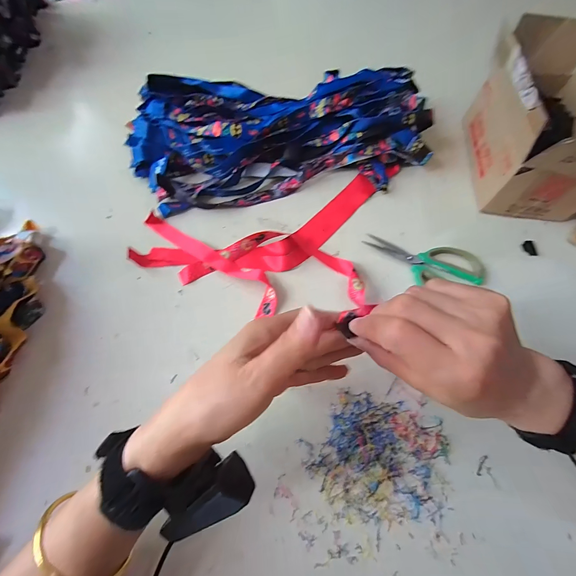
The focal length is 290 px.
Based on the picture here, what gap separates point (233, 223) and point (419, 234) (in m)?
0.255

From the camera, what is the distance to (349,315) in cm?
21.8

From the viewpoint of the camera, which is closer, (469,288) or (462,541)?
(469,288)

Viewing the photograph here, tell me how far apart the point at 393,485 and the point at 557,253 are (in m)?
0.355

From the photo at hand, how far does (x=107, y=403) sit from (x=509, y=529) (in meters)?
0.395

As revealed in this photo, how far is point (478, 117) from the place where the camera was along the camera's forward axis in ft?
1.442

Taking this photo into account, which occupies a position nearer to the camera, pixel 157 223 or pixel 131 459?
pixel 131 459

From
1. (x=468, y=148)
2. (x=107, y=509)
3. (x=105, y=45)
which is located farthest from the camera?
(x=105, y=45)

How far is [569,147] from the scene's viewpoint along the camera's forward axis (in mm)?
309

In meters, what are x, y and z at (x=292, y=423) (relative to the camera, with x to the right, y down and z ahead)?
(0.005, 0.137, 0.292)

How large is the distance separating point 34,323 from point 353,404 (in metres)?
0.370

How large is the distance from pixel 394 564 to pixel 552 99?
2.074 feet

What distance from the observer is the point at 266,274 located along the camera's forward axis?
0.359m

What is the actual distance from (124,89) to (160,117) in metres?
0.333

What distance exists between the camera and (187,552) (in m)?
0.247

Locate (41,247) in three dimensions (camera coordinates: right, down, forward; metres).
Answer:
(-0.314, -0.052, 0.367)

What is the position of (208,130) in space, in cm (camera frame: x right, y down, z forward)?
(-11.4, -22.6, 41.4)

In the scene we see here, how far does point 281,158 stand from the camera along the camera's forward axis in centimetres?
42.1

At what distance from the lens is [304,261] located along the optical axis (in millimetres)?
368

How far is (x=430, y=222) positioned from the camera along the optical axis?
0.402 metres

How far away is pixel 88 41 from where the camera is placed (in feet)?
1.923

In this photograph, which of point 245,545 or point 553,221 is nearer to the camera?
point 245,545

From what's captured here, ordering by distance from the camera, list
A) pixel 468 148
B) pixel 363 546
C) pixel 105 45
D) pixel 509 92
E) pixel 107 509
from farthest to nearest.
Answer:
pixel 105 45, pixel 468 148, pixel 509 92, pixel 363 546, pixel 107 509
